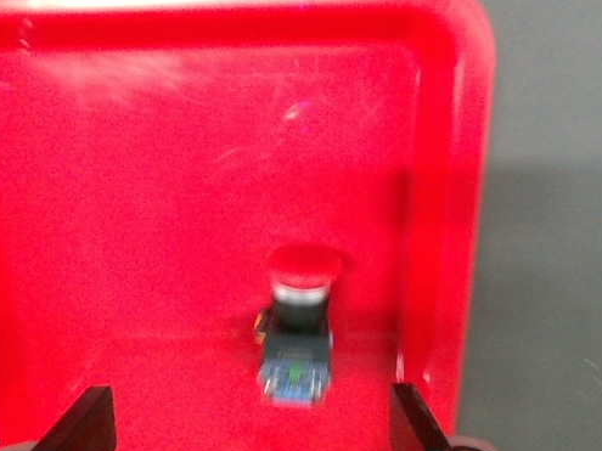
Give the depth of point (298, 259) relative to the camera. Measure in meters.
Looking through the camera, point (298, 259) is about 0.249 meters away.
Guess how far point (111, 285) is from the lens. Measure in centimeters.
The range from the camera to point (111, 285) is 25.5 centimeters.
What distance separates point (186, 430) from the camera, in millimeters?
The depth of point (186, 430) is 282 millimeters.
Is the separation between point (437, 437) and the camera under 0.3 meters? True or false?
true
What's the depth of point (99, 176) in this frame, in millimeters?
The camera sees point (99, 176) at a depth of 239 millimeters.
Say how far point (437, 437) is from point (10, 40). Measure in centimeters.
Between point (437, 437) and point (10, 40), the distance is 23.9 centimeters.
